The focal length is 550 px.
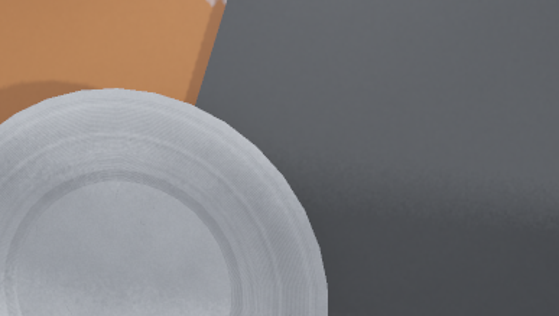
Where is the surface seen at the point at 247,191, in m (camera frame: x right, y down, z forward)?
(-0.011, 0.011, 0.187)

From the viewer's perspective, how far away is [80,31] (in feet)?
0.66

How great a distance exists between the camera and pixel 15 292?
198 millimetres

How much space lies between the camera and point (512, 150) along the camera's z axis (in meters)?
0.20

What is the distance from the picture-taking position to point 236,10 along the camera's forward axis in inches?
7.75

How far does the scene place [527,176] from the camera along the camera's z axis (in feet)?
0.65

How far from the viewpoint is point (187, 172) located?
0.19 metres

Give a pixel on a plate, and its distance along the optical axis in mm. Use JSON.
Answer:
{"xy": [126, 293], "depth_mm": 198}

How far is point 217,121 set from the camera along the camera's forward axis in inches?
7.22

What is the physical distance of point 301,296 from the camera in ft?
0.62

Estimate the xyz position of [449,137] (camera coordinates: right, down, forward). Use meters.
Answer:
(0.055, -0.006, 0.199)
